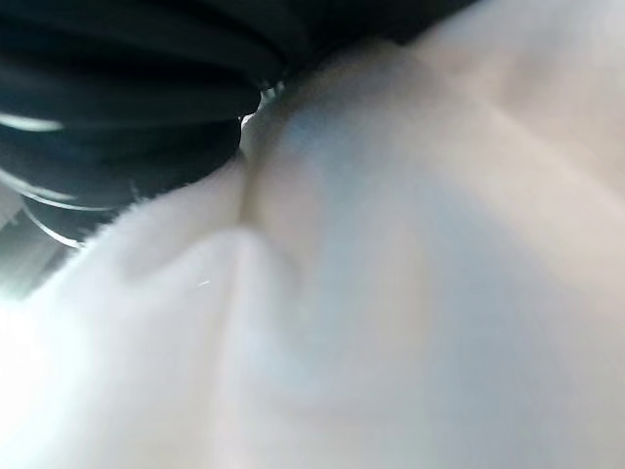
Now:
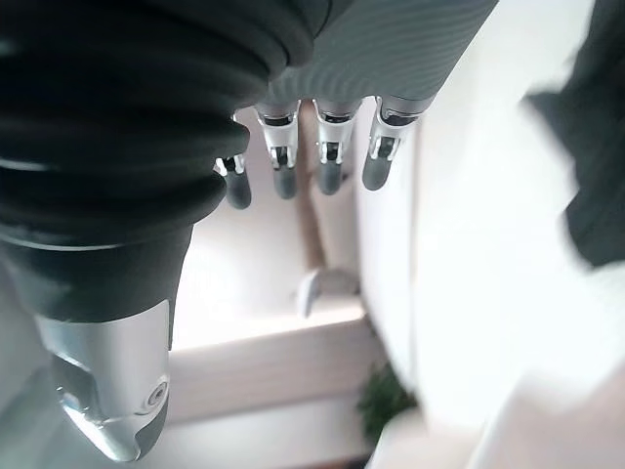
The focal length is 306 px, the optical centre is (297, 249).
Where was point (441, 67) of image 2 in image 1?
moved
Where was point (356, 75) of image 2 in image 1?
moved
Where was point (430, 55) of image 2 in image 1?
moved
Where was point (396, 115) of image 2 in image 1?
moved
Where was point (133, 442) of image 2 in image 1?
moved
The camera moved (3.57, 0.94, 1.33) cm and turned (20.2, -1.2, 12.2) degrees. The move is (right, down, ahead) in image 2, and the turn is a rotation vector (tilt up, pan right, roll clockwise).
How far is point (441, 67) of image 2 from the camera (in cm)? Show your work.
Match in image 1: it moved, so can't triangulate
Depth by eye ≈ 8.3 cm
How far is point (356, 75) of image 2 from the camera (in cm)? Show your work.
Match in image 1: it moved, so can't triangulate
Depth by eye ≈ 8.3 cm
